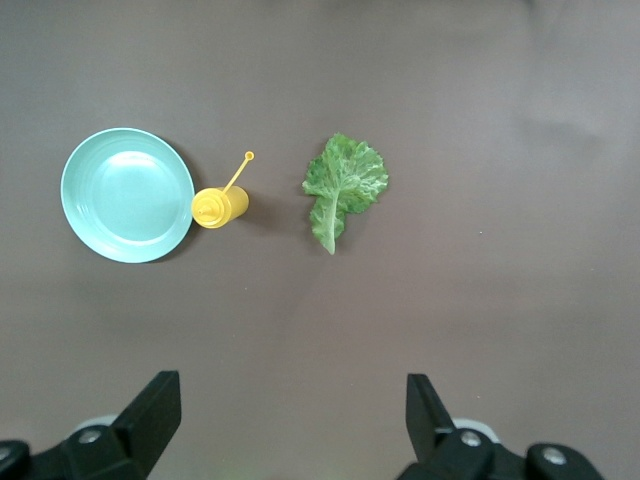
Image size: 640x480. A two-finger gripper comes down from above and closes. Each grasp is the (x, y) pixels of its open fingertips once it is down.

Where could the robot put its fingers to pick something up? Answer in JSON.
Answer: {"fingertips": [[194, 190], [239, 219]]}

